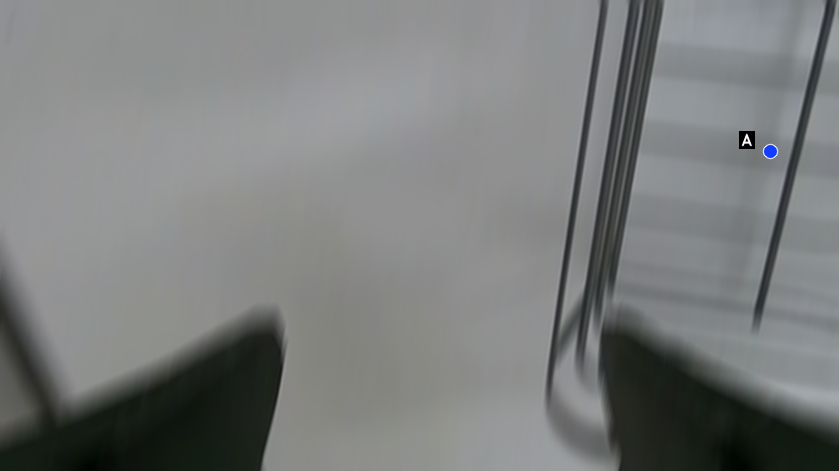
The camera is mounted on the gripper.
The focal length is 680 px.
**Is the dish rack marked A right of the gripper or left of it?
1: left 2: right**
2

